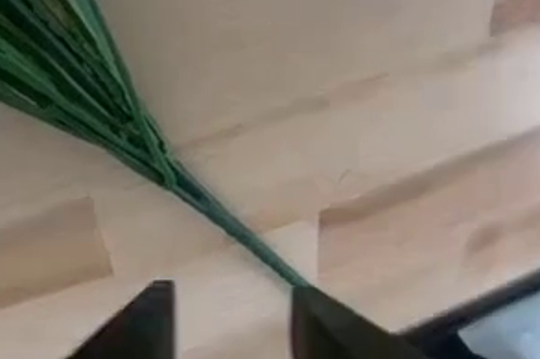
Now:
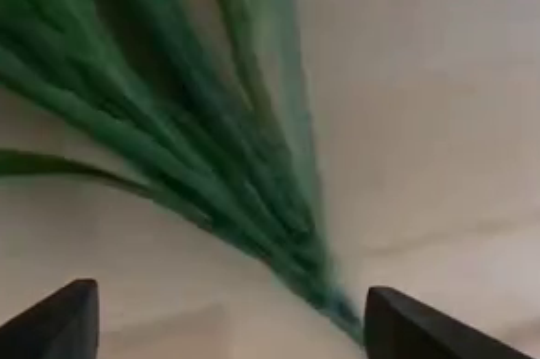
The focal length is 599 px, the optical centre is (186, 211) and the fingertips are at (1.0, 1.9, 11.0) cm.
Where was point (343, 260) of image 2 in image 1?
[176, 143]
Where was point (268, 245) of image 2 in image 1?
[99, 128]
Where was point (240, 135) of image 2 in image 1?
[34, 17]
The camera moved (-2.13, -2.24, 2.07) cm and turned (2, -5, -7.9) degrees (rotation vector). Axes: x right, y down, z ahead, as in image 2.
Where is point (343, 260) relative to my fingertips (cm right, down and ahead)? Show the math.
In image 1: (176, 143)
Lens distortion: small
With the camera's turn undone = (176, 143) rotated by (-2, 5, 7.9) degrees = (236, 167)
Disparity in x = 236 − 343 = -107 px
Pixels from centre = 236 − 186 = 50 px
Depth = (focal length × move right − pixels from centre × move ahead) / disparity = (599 × (-2.13) − 50 × 2.07) / (-107) = (-1275.87 − 103.5) / (-107) = -1379.37 / (-107) = 12.9 cm
Right of the camera = (x − centre x) × depth / focal length = (343 − 186) × 12.9 / 599 = 3.4 cm
Down from the camera = (y − centre y) × depth / focal length = (260 − 211) × 12.9 / 599 = 1.1 cm
From the fingertips = (right, down, depth) − fingertips = (3.4, 1.1, 12.9) − (1.0, 1.9, 11.0) = (2.4, -0.8, 1.9) cm
Would the fingertips close on that exact spot? no
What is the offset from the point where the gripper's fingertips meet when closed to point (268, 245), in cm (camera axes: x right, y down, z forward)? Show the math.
In image 1: (99, 128)
Lens distortion: small
With the camera's turn undone = (99, 128) rotated by (-2, 5, 7.9) degrees = (163, 142)
Disparity in x = 163 − 268 = -105 px
Pixels from centre = 163 − 186 = -23 px
Depth = (focal length × move right − pixels from centre × move ahead) / disparity = (599 × (-2.13) − (-23) × 2.07) / (-105) = (-1275.87 − (-47.61)) / (-105) = -1228.26 / (-105) = 11.7 cm
Right of the camera = (x − centre x) × depth / focal length = (268 − 186) × 11.7 / 599 = 1.6 cm
Down from the camera = (y − centre y) × depth / focal length = (245 − 211) × 11.7 / 599 = 0.7 cm
From the fingertips = (right, down, depth) − fingertips = (1.6, 0.7, 11.7) − (1.0, 1.9, 11.0) = (0.6, -1.2, 0.7) cm
Would the fingertips close on that exact spot? maybe
